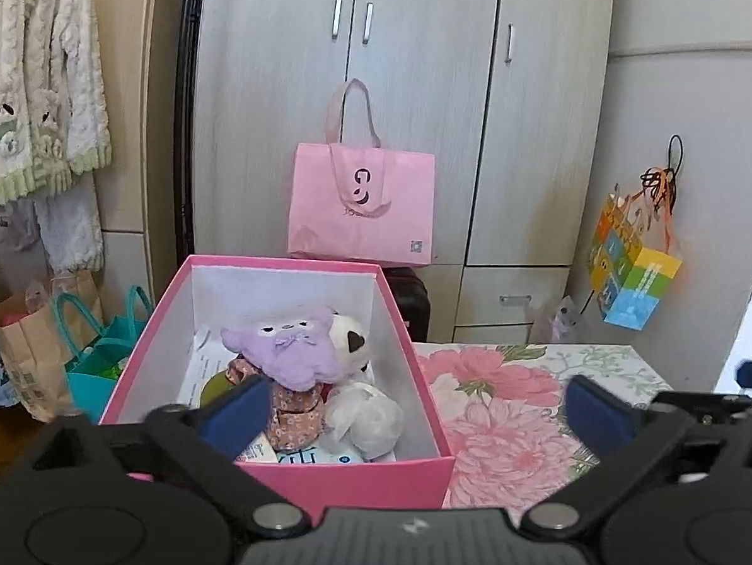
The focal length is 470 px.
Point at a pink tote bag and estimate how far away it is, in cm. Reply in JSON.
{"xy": [360, 203], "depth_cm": 100.5}
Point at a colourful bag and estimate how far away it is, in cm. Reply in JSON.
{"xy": [629, 274], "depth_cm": 88.6}
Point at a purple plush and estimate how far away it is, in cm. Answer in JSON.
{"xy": [297, 354], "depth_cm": 34.6}
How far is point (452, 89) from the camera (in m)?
1.07
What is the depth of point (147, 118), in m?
1.02
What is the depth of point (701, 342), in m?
0.80
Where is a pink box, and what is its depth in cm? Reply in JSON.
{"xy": [216, 291], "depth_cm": 46.1}
